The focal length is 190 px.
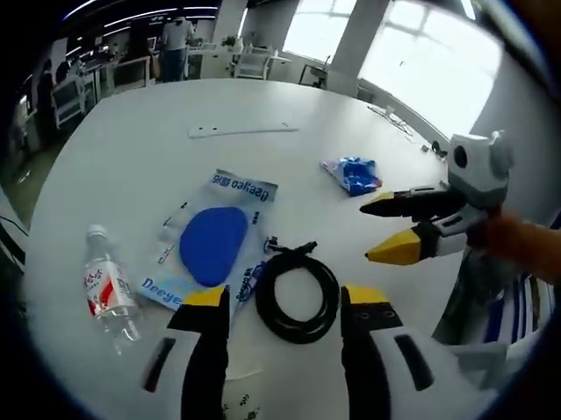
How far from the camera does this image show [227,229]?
22.3 centimetres

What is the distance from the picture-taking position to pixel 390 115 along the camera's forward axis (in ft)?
4.277

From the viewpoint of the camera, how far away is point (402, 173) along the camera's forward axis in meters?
0.508

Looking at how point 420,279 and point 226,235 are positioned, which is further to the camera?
point 420,279

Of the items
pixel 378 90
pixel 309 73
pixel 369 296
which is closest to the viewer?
pixel 369 296

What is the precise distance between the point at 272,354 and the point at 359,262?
17.7cm

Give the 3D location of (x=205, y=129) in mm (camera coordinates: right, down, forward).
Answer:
(-174, -186, 375)

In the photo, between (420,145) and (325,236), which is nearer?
(325,236)

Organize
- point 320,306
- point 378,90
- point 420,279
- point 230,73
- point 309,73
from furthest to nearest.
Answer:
1. point 309,73
2. point 230,73
3. point 378,90
4. point 420,279
5. point 320,306

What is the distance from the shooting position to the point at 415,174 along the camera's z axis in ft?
1.810

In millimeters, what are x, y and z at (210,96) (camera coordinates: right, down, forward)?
(-251, -402, 529)

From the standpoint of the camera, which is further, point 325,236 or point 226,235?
point 325,236

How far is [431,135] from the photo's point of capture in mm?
1491

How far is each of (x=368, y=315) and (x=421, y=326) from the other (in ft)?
0.862

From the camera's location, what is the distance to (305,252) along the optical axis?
0.744 feet

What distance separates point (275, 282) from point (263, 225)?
80 mm

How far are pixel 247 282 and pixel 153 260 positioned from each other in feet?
0.369

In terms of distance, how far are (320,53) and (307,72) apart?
24.42 inches

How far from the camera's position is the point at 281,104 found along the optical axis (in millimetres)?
593

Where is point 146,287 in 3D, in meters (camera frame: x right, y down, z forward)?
(-0.136, 0.078, 0.138)

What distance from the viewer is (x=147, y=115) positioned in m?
0.377

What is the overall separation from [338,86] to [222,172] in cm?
144.6

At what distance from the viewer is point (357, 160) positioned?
42.7 centimetres
